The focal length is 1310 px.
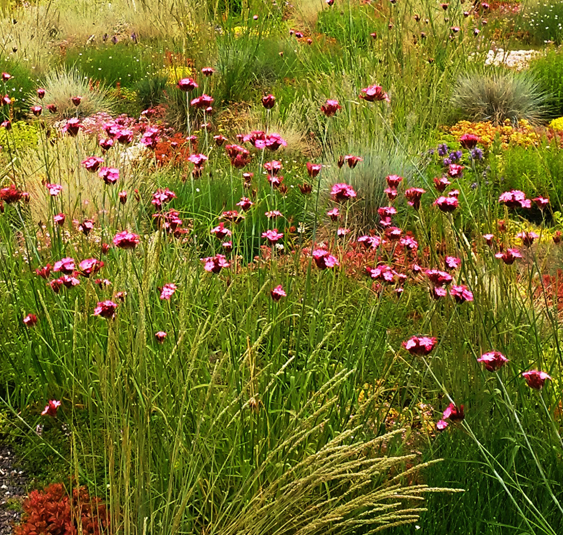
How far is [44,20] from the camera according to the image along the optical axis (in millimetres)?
9866

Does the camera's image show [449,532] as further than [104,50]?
No

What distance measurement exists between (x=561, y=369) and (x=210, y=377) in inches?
40.2

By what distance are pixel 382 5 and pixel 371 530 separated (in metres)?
6.12

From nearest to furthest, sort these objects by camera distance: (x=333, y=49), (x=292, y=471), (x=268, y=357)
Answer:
(x=292, y=471) → (x=268, y=357) → (x=333, y=49)

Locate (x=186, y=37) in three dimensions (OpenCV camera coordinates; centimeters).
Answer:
(-65, -158, 892)

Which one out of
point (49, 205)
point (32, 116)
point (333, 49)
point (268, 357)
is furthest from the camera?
point (333, 49)

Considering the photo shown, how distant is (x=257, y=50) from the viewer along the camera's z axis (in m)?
8.64

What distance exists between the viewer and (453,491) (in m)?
3.49

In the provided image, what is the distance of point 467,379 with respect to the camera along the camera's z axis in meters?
3.91

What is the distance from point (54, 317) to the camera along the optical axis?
4443 mm

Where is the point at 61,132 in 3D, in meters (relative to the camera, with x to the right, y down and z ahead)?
(-1.06, -0.65, 6.27)

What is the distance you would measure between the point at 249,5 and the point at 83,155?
420 cm

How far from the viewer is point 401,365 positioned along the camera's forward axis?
14.0ft

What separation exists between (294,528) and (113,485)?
1.62 feet

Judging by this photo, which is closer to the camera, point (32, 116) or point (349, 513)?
point (349, 513)

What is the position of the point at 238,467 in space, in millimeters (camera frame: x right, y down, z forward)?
(-116, 541, 3563)

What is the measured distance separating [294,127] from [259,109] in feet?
2.92

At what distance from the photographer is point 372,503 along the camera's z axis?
3.35 meters

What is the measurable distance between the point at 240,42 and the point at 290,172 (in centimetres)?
267

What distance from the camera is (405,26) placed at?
7952 millimetres

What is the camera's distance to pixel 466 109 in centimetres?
786

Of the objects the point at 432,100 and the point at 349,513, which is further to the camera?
the point at 432,100
